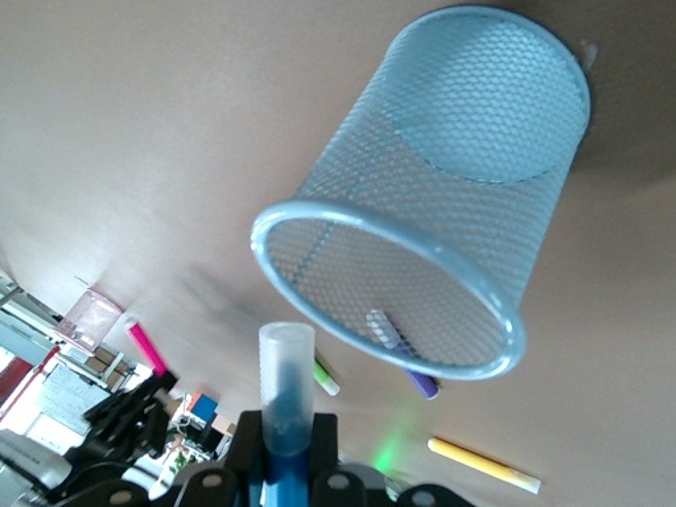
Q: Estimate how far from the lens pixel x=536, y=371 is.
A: approx. 35.7 cm
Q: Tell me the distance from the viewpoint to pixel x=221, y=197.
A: approx. 37.0 cm
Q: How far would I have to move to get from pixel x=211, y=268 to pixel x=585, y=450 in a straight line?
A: approx. 37.4 cm
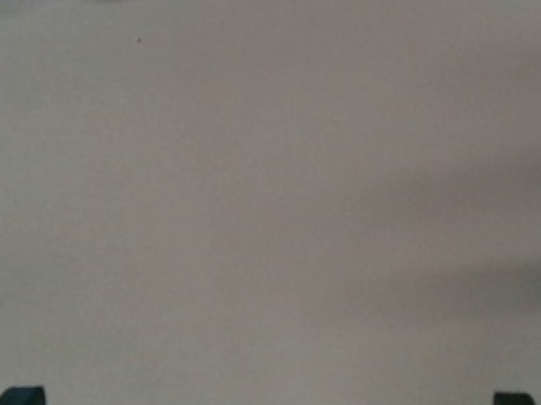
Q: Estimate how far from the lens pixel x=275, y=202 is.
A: approx. 58.4 cm
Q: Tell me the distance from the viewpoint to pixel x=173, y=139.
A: approx. 56.7 cm
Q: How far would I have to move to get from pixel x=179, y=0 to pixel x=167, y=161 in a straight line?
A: approx. 12.0 cm
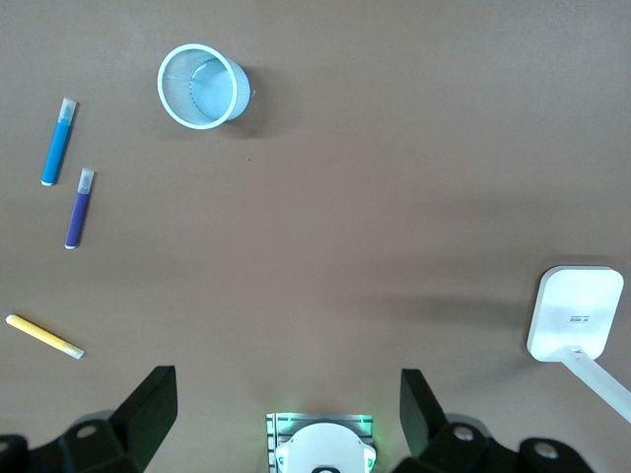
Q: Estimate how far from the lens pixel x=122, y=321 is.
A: approx. 64.1 cm
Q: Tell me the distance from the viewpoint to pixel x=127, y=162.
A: approx. 55.3 cm
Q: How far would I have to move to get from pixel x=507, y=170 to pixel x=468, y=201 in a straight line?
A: approx. 6.7 cm
